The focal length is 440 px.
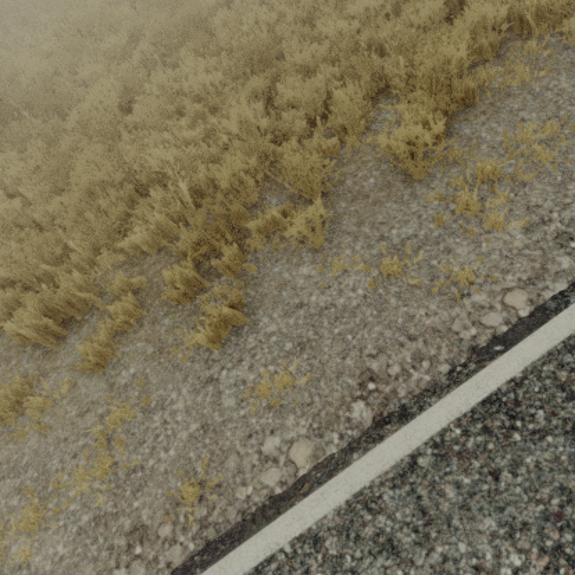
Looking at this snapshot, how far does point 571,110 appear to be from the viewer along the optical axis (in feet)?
13.5

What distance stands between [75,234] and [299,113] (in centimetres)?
308

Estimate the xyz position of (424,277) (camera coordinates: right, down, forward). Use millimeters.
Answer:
(1195, -91, 3702)

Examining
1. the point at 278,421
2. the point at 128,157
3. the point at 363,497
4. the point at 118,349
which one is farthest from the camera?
the point at 128,157

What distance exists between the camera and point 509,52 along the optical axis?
503 cm

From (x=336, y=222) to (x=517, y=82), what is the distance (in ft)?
8.58

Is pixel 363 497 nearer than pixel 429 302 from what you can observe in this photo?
Yes

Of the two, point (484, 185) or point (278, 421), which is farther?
point (484, 185)

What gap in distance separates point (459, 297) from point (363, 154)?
2.26 m

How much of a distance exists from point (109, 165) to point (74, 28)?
21.1 ft

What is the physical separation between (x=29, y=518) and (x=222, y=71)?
6.21 metres

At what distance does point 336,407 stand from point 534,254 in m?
2.01

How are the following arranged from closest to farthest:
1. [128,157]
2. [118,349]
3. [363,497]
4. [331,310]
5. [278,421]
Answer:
[363,497] < [278,421] < [331,310] < [118,349] < [128,157]

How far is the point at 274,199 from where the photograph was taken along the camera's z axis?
5.05 meters

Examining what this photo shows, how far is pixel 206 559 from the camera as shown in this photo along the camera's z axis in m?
3.03

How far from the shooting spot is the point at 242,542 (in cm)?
296

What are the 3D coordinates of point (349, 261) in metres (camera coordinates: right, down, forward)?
(0.60, -0.24, 4.12)

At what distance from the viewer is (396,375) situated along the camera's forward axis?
3274 millimetres

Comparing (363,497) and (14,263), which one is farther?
(14,263)

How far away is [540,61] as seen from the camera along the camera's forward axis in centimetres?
471

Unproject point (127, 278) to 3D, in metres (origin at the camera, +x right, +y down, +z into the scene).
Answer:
(-1.60, -0.10, 4.85)

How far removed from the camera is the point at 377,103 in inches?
217

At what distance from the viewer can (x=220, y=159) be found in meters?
5.36
